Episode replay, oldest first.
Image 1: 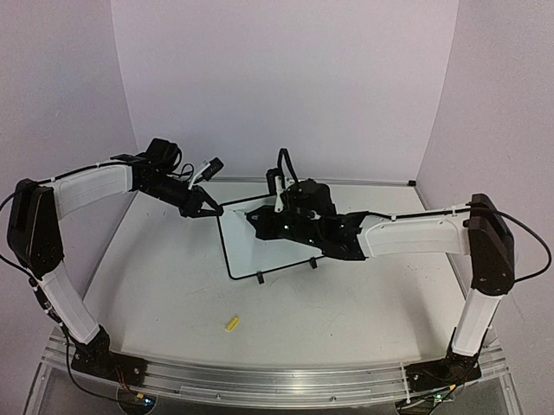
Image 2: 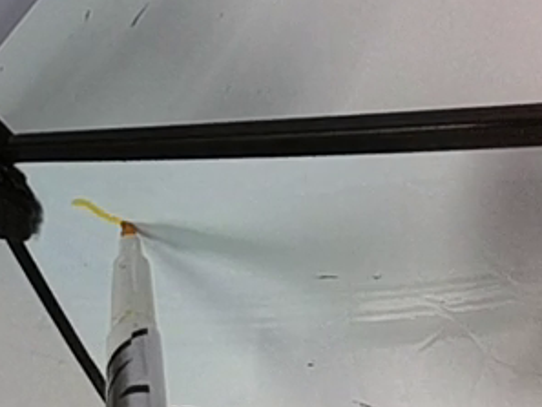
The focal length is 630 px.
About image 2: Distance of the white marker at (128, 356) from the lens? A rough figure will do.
10 cm.
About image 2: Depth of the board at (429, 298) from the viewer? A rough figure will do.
31 cm.
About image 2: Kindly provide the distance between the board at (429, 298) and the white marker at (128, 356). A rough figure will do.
23 cm.
